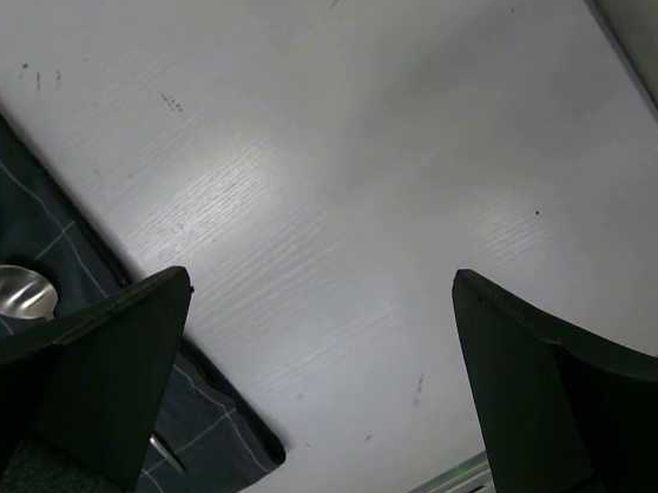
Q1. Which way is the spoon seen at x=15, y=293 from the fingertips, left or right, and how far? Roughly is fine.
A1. 0.22 meters left.

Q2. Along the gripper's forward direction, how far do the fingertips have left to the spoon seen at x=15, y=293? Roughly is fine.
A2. 0.08 meters.

